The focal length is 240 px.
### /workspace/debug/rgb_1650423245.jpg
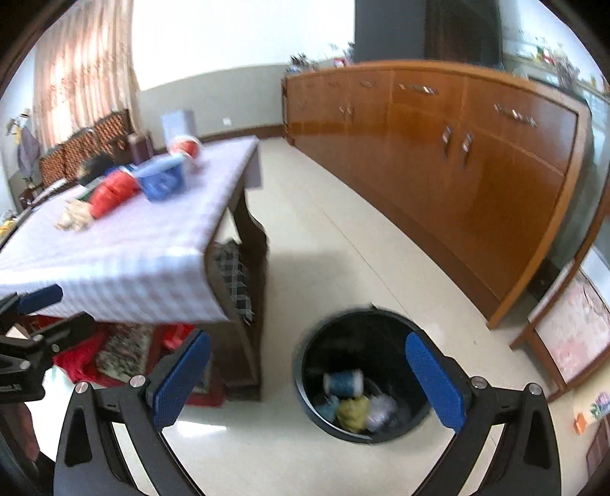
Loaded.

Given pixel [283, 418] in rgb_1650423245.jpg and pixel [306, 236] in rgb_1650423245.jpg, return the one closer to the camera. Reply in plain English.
Pixel [283, 418] in rgb_1650423245.jpg sits closer.
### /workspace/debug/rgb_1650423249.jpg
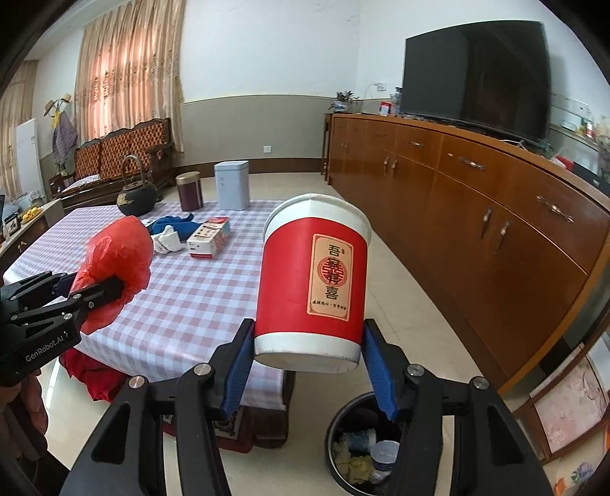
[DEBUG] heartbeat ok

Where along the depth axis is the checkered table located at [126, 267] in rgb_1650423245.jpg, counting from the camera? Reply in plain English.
Its depth is about 18.8 cm.
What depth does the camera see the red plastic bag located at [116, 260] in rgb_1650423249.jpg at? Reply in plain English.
That's 13.0 cm.
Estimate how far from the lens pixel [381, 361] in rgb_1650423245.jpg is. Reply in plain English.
About 46.7 cm.
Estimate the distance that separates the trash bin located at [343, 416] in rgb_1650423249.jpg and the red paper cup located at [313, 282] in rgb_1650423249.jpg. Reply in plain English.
My estimate is 39.7 cm.
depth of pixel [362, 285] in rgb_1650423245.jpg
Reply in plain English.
I'd say 76.8 cm.
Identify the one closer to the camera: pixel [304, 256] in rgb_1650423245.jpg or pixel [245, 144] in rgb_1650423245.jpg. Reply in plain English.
Pretty sure it's pixel [245, 144] in rgb_1650423245.jpg.
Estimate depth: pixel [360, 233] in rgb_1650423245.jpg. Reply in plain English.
Around 100.1 cm.
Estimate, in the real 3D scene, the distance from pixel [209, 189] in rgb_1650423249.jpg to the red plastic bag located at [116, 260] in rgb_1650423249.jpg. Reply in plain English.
Roughly 233.3 cm.
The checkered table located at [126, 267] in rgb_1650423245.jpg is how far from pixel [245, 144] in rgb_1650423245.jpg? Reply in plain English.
Close to 44.2 cm.
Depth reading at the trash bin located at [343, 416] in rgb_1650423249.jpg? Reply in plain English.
Close to 36.9 cm.
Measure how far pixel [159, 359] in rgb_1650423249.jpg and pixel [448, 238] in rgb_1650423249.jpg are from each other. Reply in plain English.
Looks like 99.2 cm.
